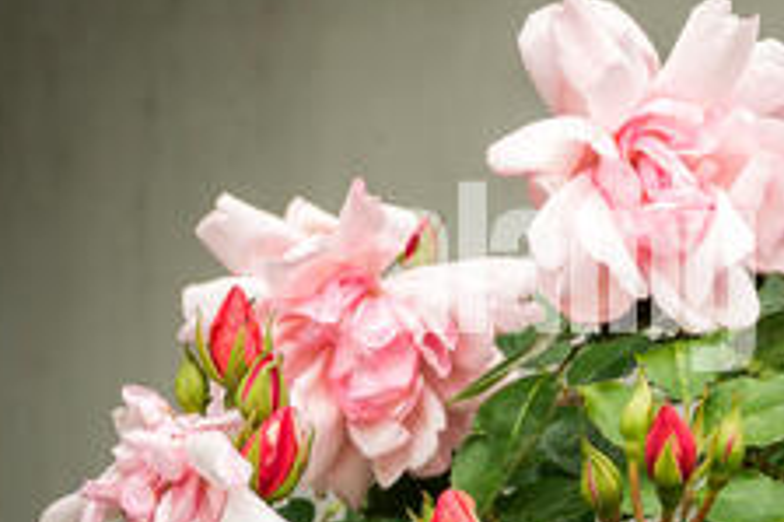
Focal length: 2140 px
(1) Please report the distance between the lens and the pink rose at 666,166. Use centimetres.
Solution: 66.7cm
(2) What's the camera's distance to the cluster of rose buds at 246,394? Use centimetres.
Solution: 66.9cm
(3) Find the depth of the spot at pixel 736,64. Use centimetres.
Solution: 68.1cm
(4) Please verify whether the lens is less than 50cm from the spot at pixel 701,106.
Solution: No
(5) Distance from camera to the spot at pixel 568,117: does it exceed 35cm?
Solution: Yes
